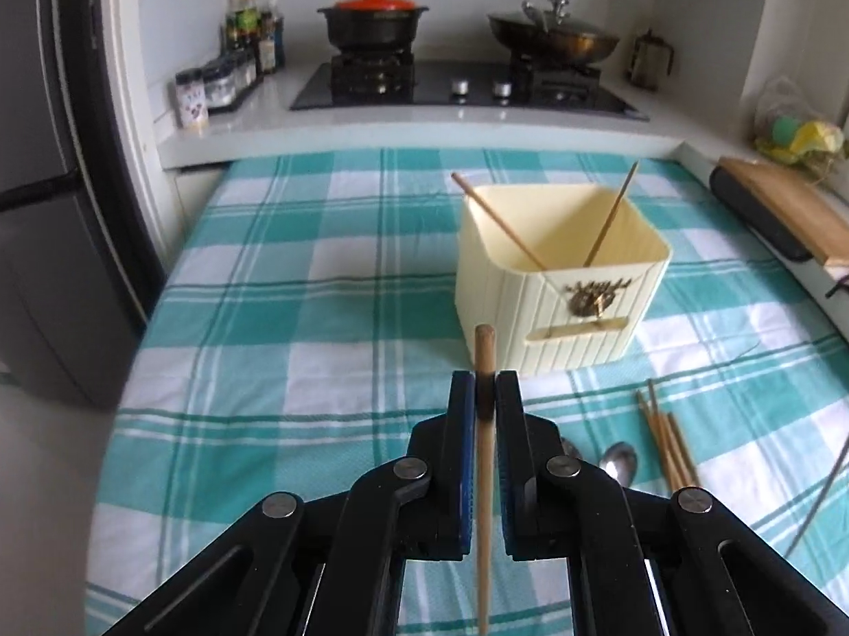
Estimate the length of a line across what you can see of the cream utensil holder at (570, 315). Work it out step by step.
True size ≈ 17.8 cm
Edge pixels: (563, 184), (563, 370)
Size in the image = 370 - 184 = 186 px
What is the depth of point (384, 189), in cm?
60.7
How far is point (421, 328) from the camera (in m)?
0.409
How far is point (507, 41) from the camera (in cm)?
86.9
